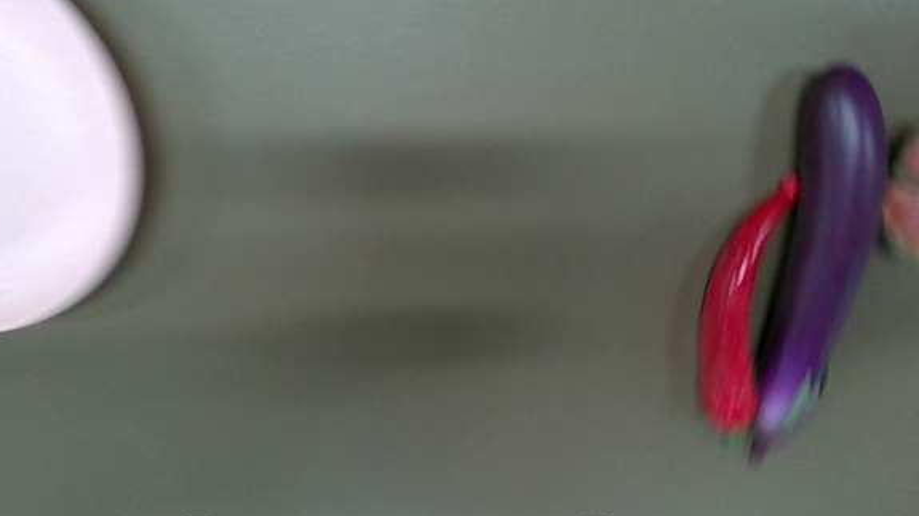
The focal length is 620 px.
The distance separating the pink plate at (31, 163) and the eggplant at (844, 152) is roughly 41.4 cm.
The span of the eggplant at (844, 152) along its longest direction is 21.8 cm.
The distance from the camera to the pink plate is 30.5 cm.
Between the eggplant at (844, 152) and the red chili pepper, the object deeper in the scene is the red chili pepper.
